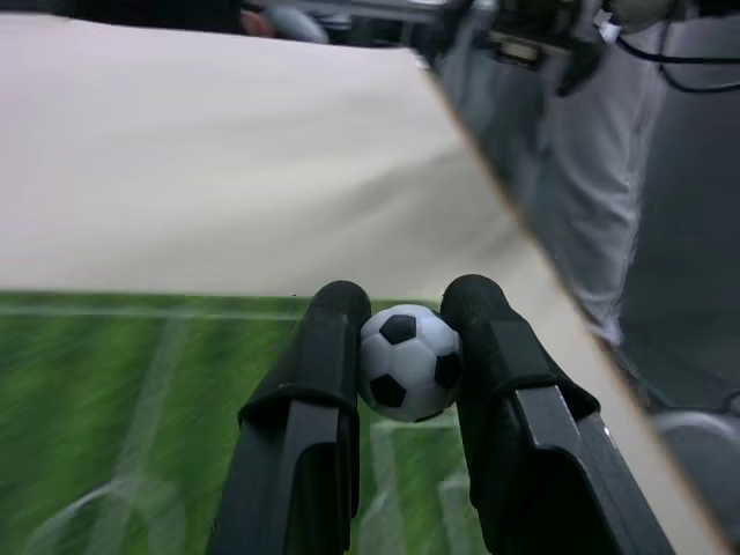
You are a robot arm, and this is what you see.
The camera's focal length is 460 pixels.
Q1. I'd like the distance from the camera to the spot at 61,333. Answer in cm.
A1. 17.2 cm

Q2. How far from the soccer ball at 409,361 is the spot at 61,333? Answer in cm.
A2. 15.6 cm

Q3. Report the depth difference of the spot at 371,498 with respect to the soccer ball at 409,361. Answer in cm.
A3. 5.5 cm

Q4. The spot at 446,191 is how far from the camera? Answer in cm.
A4. 28.2 cm

